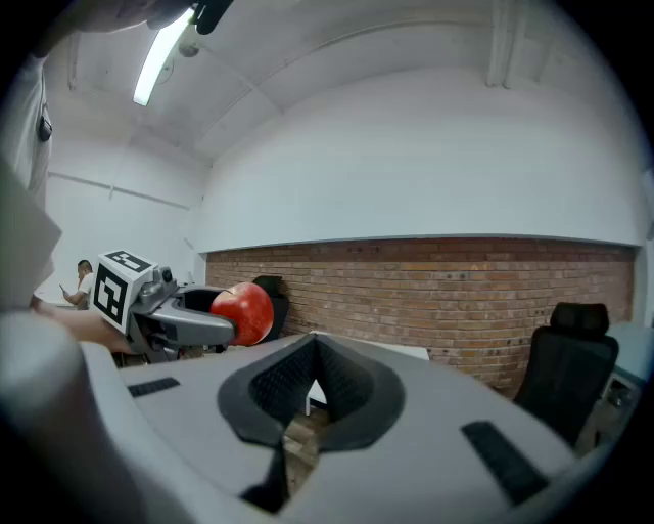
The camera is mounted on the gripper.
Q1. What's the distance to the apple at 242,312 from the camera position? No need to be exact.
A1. 6 inches

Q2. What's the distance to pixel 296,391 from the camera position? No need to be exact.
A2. 3 inches

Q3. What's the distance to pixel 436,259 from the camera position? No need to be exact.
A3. 32 inches

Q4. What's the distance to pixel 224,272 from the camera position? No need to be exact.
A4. 70 inches

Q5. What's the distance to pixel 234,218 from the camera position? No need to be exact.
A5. 60 inches

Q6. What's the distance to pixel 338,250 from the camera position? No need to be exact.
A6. 43 inches

